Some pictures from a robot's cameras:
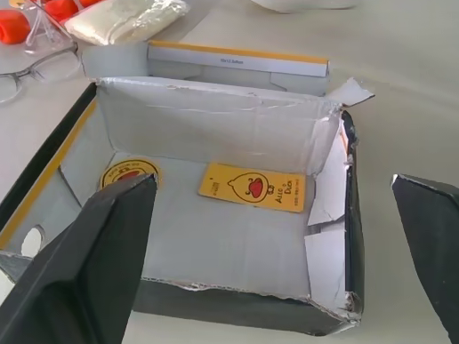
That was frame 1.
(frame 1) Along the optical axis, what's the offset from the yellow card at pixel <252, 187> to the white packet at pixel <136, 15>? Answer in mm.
128 millimeters
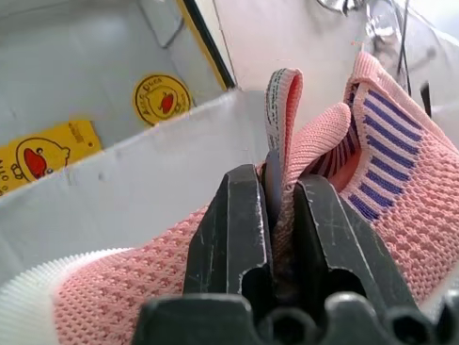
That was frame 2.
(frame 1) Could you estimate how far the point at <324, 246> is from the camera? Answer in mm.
199 millimeters
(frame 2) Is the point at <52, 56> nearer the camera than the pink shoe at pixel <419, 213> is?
No
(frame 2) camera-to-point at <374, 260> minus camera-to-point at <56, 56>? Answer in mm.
-199 millimeters
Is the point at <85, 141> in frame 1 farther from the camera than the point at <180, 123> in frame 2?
No
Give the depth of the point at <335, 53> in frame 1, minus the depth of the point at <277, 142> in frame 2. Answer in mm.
290 millimeters
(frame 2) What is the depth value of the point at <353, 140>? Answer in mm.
117 millimeters
